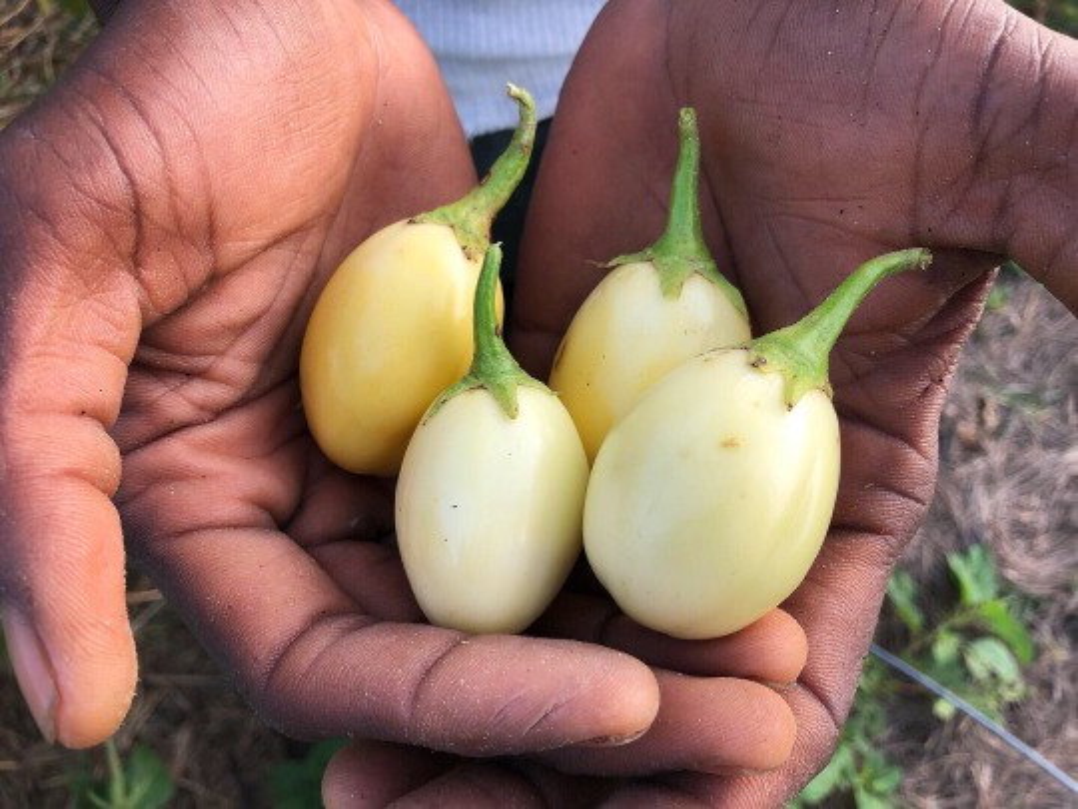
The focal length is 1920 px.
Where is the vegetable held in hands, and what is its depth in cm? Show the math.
Position in the image: (492, 490)
Edge pixels: (484, 630), (500, 250)
Size in the image = sqrt((500 - 484)**2 + (630 - 250)**2) = 380 px
True size ~ 6.5 cm
Depth = focal length * true size / size in the image = 1920 * 6.5 / 380 = 32.8 cm
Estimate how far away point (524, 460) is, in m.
0.326
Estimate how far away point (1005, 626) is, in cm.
49.9
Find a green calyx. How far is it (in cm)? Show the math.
Position in the image: (685, 226)
Edge pixels: (679, 294), (683, 108)
Size in the image = sqrt((683 - 679)**2 + (294 - 108)**2) = 186 px
True size ~ 3.4 cm
Depth = focal length * true size / size in the image = 1920 * 3.4 / 186 = 35.1 cm
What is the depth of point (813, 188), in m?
0.371
